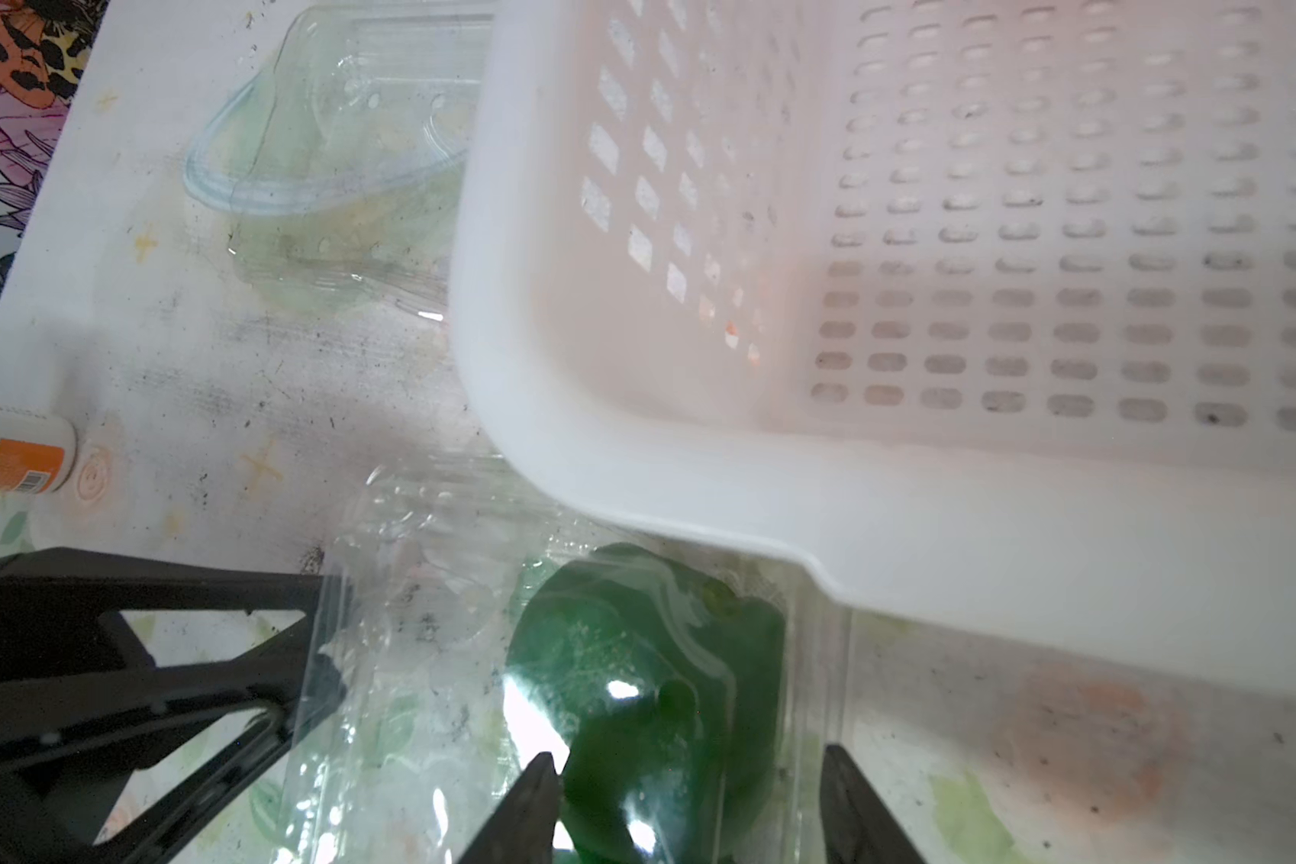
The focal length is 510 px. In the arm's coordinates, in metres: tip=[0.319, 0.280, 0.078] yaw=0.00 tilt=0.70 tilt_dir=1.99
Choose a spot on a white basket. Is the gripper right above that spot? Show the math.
White basket: pixel (949, 300)
Going straight down, the gripper lands at: (690, 766)
Gap right in the image ≈ 0.060 m
Gap up in the image ≈ 0.108 m
Image right, in the arm's axes = (cos(yaw), sin(yaw)) = (cos(0.00), sin(0.00)) = (1.000, 0.000)
Image up, in the arm's axes = (-sin(yaw), cos(yaw)) = (0.000, 1.000)
Move = gap right × image right + gap up × image up = 0.060 × (1.000, 0.000) + 0.108 × (0.000, 1.000) = (0.060, 0.108) m
Target = tip + move = (0.319, 0.280) + (0.060, 0.108) = (0.379, 0.388) m
Length of the move = √(0.060² + 0.108²) = 0.124 m
Lined up (within 0.02 m)? 0.124 ≥ 0.02, so no
